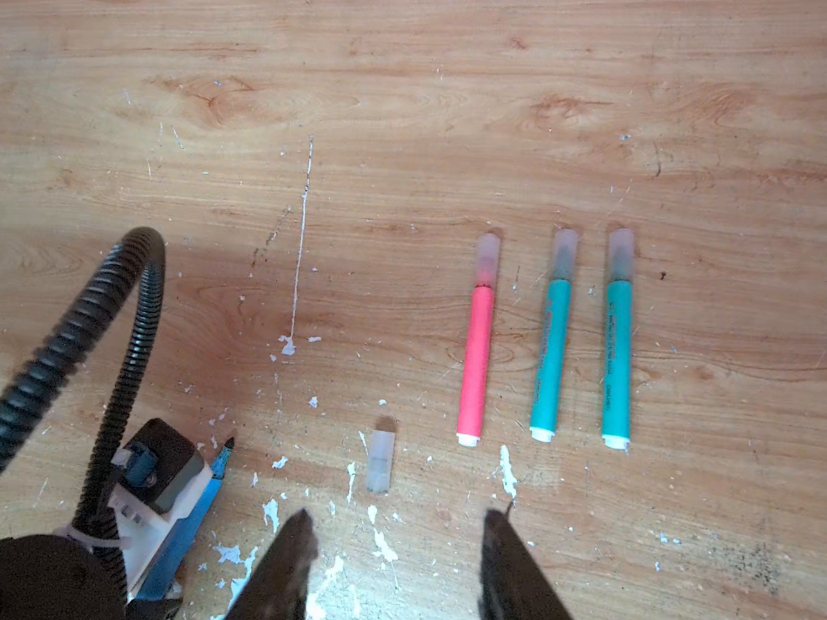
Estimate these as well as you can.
Question: Would a leftward sideways sweep of the gripper, in the camera's view, be the direction that could clip the translucent cap located at (487, 256)?
A: no
B: yes
Answer: A

Question: To bring the translucent cap located at (487, 256) within the gripper's grasp, should the gripper travel toward the camera image's right side?
A: no
B: yes
Answer: B

